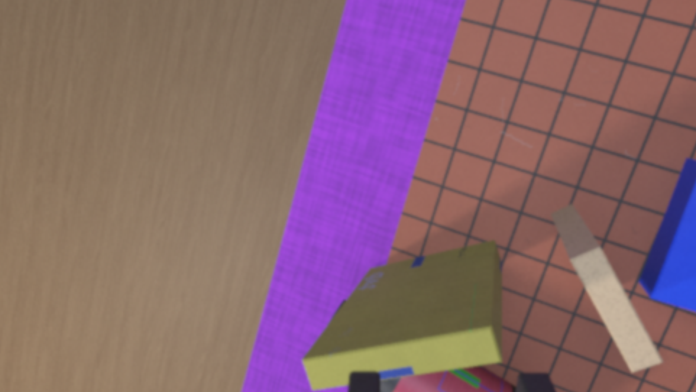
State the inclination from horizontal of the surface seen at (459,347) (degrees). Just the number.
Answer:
0
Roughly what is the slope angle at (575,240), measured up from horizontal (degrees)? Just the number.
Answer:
90
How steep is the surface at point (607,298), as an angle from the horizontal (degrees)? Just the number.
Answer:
0
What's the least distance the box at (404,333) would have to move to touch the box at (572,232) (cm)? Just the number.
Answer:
3.5
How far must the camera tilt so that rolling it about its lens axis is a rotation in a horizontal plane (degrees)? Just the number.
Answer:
22
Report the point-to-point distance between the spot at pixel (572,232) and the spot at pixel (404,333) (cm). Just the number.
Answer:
9.3
